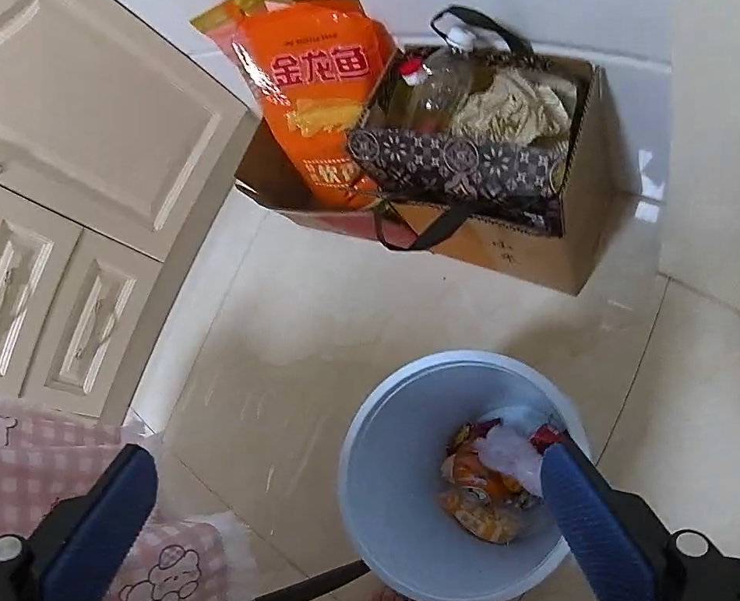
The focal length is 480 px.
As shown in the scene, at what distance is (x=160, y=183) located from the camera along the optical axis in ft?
3.10

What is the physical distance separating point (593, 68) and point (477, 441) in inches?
19.11

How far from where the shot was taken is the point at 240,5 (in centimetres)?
58.5

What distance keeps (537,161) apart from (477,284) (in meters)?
0.34

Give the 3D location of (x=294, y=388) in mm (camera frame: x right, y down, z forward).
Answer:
(-137, 161, 864)

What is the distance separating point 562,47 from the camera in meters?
0.45

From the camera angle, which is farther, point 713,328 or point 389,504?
point 713,328

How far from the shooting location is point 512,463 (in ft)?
1.89

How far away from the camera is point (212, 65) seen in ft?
2.87

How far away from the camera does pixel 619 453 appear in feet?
1.90

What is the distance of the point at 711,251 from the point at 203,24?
0.77 meters

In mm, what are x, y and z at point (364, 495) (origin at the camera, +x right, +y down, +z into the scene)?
(-4, 205, 478)

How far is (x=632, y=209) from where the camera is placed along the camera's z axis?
661 mm

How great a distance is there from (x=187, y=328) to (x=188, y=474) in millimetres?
331

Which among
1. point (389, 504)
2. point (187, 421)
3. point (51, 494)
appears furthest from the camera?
point (187, 421)

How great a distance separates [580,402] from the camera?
627mm

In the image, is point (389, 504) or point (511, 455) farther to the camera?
point (511, 455)

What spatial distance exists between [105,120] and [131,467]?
3.028ft

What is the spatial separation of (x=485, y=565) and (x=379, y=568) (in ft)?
0.48

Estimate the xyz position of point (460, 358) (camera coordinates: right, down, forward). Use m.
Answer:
(0.086, 0.054, 0.449)

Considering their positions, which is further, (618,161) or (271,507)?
(271,507)

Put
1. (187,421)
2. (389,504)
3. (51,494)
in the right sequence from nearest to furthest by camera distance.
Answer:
(51,494) → (389,504) → (187,421)

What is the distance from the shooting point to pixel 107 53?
0.74m
